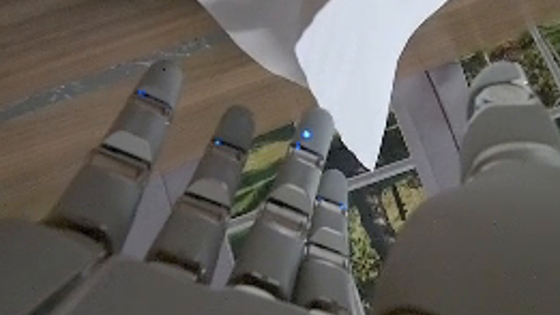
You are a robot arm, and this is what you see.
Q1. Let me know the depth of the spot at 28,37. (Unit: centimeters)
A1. 23.1 centimeters

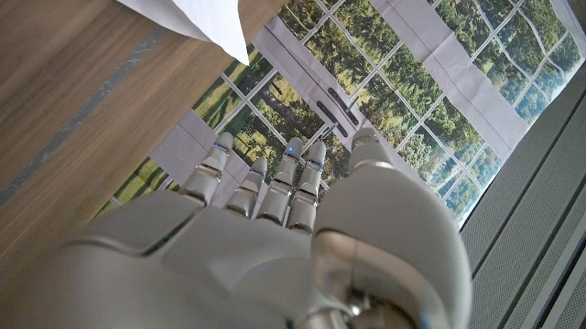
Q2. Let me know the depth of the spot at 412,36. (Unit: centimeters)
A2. 61.1 centimeters

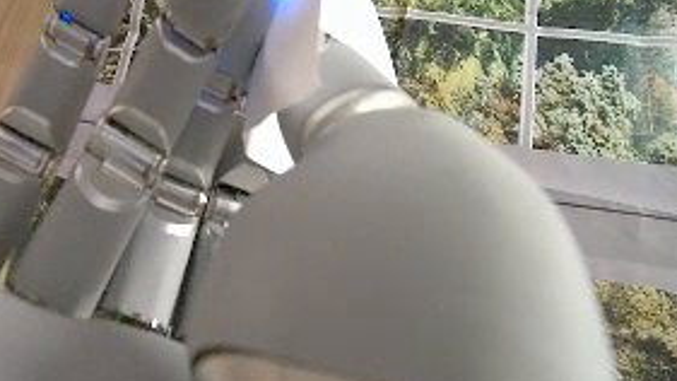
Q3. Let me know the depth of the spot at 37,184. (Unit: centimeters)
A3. 10.0 centimeters

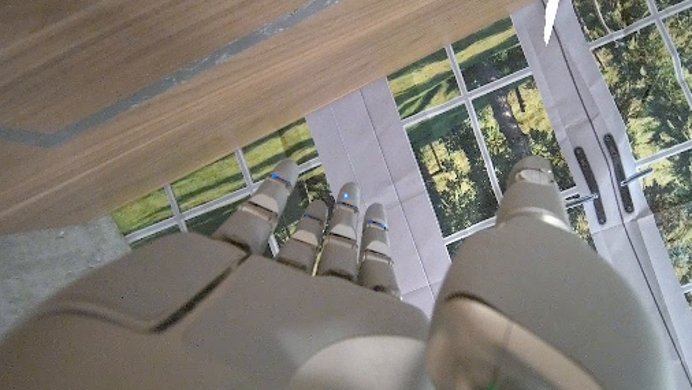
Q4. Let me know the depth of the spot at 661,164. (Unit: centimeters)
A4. 43.2 centimeters

